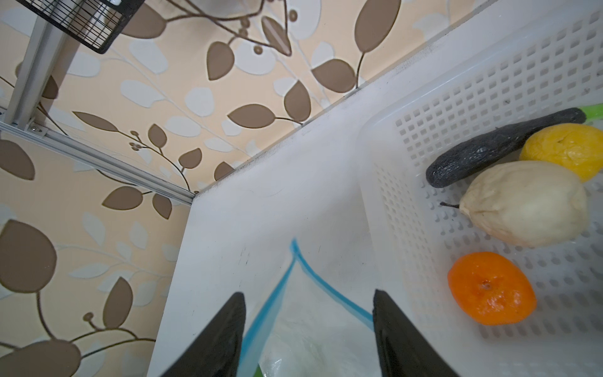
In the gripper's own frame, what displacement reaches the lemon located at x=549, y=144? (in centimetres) 22.1 cm to the right, 3.1 cm up, 12.2 cm forward.
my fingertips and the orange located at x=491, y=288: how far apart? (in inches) 7.0 in.
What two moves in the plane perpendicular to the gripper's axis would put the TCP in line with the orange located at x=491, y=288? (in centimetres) 15.4 cm to the right, 6.7 cm down.
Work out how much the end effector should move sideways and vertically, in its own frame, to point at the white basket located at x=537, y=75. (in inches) 9.2 in to the right, 3.3 in up.
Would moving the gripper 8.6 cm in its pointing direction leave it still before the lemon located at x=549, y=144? Yes.
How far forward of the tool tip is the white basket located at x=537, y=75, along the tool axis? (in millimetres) 172 mm.
